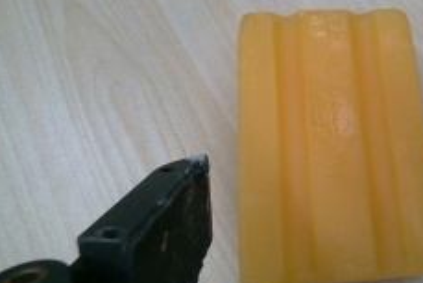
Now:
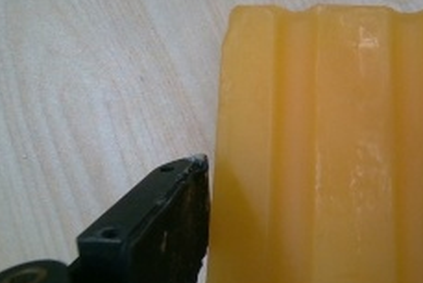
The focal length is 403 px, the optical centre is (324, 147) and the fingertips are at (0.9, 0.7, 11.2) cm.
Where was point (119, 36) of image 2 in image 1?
[154, 50]
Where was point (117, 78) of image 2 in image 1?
[156, 82]
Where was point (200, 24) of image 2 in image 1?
[214, 39]
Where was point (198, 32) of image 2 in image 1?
[213, 44]
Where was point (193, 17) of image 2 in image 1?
[208, 33]
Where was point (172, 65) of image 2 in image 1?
[197, 71]
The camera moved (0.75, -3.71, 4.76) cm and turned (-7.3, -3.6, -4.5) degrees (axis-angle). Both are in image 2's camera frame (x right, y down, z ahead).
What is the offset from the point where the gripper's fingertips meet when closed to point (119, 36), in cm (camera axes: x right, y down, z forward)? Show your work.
In image 1: (154, 50)
Lens distortion: small
With the camera's turn undone = (154, 50) rotated by (7.3, 3.6, 4.5) degrees = (187, -16)
Shift in x = 187 − 119 = 68 px
Pixels from centre = 187 − 324 = -137 px
Depth = (focal length × move right − pixels from centre × move ahead) ÷ shift = (403 × 0.75 − (-137) × 4.76) ÷ 68 = (302.25 − (-652.12)) ÷ 68 = 954.37 ÷ 68 = 14.0 cm
Right of the camera = (x − centre x) × depth ÷ focal length = (119 − 324) × 14.0 ÷ 403 = -7.1 cm
Down from the camera = (y − centre y) × depth ÷ focal length = (36 − 147) × 14.0 ÷ 403 = -3.9 cm
Offset = (right, down, depth) − fingertips = (-7.1, -3.9, 14.0) − (0.9, 0.7, 11.2) = (-8.0, -4.6, 2.8) cm
Is that point where the fingertips would close? no
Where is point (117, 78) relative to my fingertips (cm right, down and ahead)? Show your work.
In image 1: (156, 82)
Lens distortion: small
With the camera's turn undone = (156, 82) rotated by (7.3, 3.6, 4.5) degrees = (188, 18)
Shift in x = 188 − 117 = 71 px
Pixels from centre = 188 − 324 = -136 px
Depth = (focal length × move right − pixels from centre × move ahead) ÷ shift = (403 × 0.75 − (-136) × 4.76) ÷ 71 = (302.25 − (-647.36)) ÷ 71 = 949.61 ÷ 71 = 13.4 cm
Right of the camera = (x − centre x) × depth ÷ focal length = (117 − 324) × 13.4 ÷ 403 = -6.9 cm
Down from the camera = (y − centre y) × depth ÷ focal length = (78 − 147) × 13.4 ÷ 403 = -2.3 cm
Offset = (right, down, depth) − fingertips = (-6.9, -2.3, 13.4) − (0.9, 0.7, 11.2) = (-7.8, -3.0, 2.2) cm
Is that point where the fingertips would close? no
